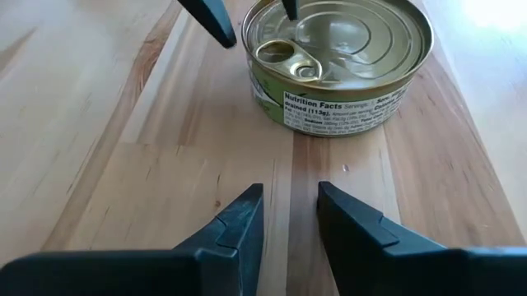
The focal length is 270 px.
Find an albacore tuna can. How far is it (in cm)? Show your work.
Pixel: (335, 61)
Endpoints: (249, 68), (418, 68)
Span in pixels = 418 - 249 = 169 px
Actual span ≈ 6.9 cm
Distance = focal length · actual span / span in pixels = 270 · 6.9 / 169 = 11.0 cm
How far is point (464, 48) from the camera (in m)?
0.160
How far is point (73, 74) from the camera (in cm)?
16.5
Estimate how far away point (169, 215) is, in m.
0.112
